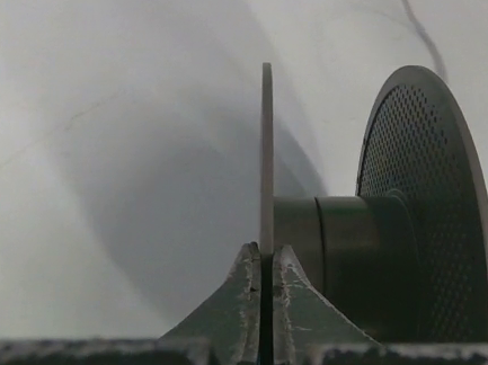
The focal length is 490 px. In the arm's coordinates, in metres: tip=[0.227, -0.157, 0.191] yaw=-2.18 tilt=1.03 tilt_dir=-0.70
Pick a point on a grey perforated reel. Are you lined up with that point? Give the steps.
Grey perforated reel: at (416, 274)
Spot straight below the gripper: (229, 262)
Gap right in the picture ≈ 0.068 m
Gap up in the picture ≈ -0.006 m
Picture right, in the arm's axes = (cos(yaw), sin(yaw)) = (cos(-2.18), sin(-2.18)) = (-0.572, -0.820)
Picture up, in the arm's axes = (-sin(yaw), cos(yaw)) = (0.820, -0.572)
Move = gap right × picture right + gap up × picture up = 0.068 × (-0.572, -0.820) + (-0.006) × (0.820, -0.572) = (-0.044, -0.052) m
New position = tip + move = (0.227, -0.157) + (-0.044, -0.052) = (0.183, -0.209) m
Distance to move = √((-0.044)² + (-0.052)²) = 0.068 m
Lined up (within 0.02 m)? 0.068 ≥ 0.02, so no
